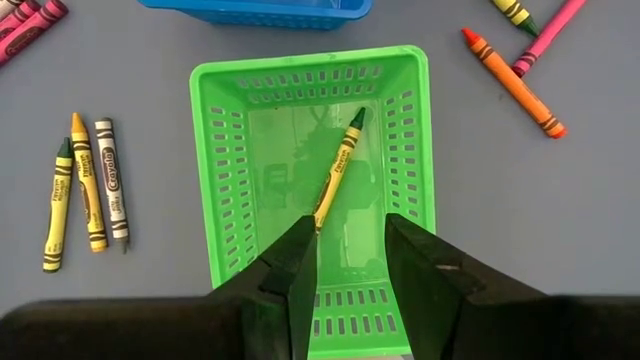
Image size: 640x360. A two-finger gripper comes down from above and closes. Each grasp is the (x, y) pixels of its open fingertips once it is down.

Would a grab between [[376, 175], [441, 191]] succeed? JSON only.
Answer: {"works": true}

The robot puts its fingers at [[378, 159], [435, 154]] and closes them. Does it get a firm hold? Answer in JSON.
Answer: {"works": true}

